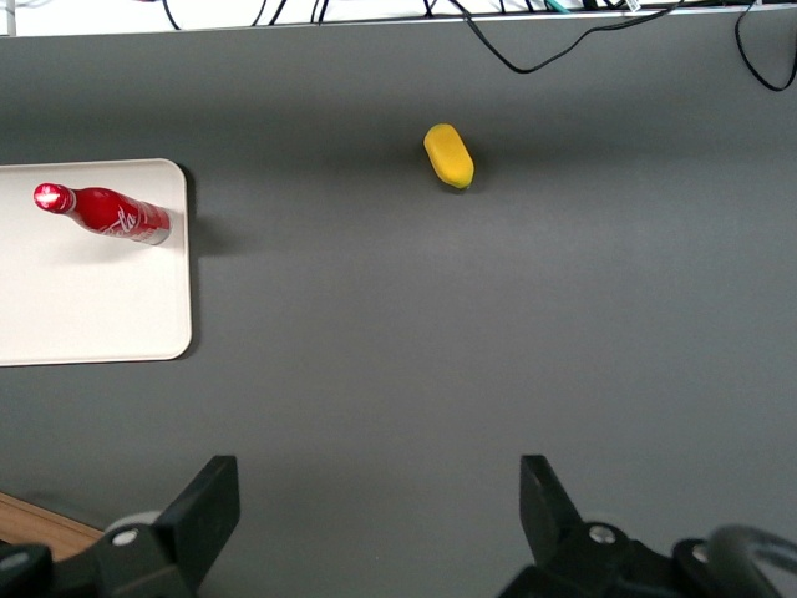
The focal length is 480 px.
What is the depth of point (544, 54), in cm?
64.2
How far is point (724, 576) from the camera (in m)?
0.083
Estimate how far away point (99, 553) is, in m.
0.094
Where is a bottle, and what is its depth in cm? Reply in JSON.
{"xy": [106, 212], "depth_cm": 51.6}
